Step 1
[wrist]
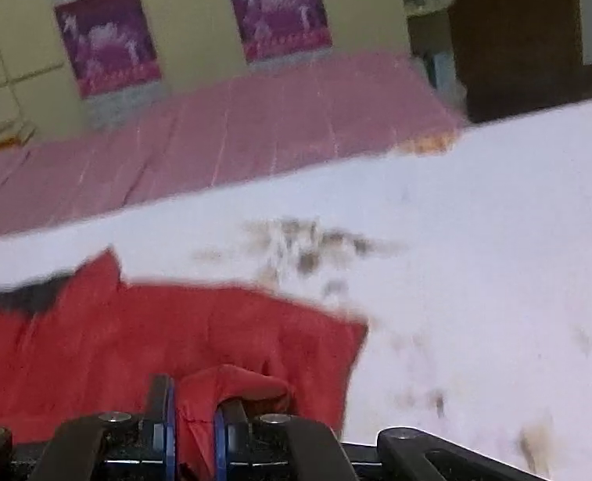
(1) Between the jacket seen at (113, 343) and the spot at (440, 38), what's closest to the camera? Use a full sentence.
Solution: Comparing the jacket seen at (113, 343) and the spot at (440, 38), the smaller distance from the camera belongs to the jacket seen at (113, 343).
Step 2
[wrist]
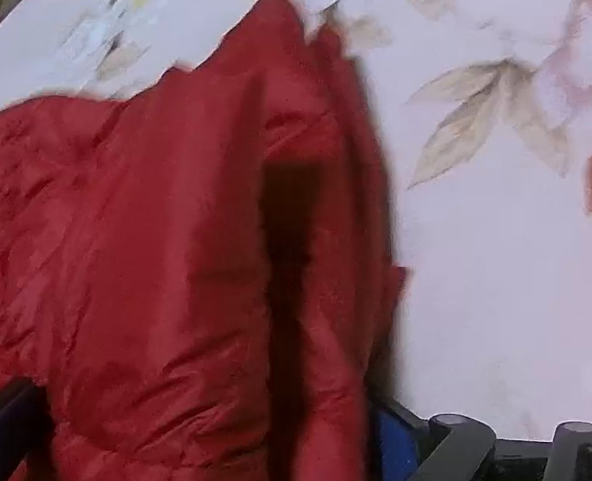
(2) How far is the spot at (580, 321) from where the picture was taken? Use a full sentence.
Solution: The depth of the spot at (580, 321) is 6 inches.
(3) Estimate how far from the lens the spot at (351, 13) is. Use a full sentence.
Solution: Relative to the camera, the spot at (351, 13) sits at a depth of 10 inches.
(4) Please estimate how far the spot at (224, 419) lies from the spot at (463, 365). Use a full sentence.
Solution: Going straight from the spot at (224, 419) to the spot at (463, 365) covers 3 inches.
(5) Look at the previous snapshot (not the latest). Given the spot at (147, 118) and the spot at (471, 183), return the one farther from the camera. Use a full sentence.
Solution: Ranking the spot at (147, 118) and the spot at (471, 183) by depth, the farther comes out as the spot at (147, 118).
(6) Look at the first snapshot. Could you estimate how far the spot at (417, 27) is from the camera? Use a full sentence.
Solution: Relative to the camera, the spot at (417, 27) sits at a depth of 109 inches.
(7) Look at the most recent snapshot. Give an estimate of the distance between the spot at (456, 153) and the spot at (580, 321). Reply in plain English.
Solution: Straight-line distance, the spot at (456, 153) to the spot at (580, 321): 3 inches.
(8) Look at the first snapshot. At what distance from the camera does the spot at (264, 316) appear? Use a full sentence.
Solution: By my estimate, the spot at (264, 316) is 19 inches from the camera.
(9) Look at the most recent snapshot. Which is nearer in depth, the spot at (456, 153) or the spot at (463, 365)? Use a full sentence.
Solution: Out of the spot at (456, 153) and the spot at (463, 365), closest to the camera is the spot at (463, 365).
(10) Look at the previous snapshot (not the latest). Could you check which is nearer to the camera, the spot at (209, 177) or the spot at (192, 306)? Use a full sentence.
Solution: In the comparison between the spot at (209, 177) and the spot at (192, 306), the closer to the camera is the spot at (192, 306).
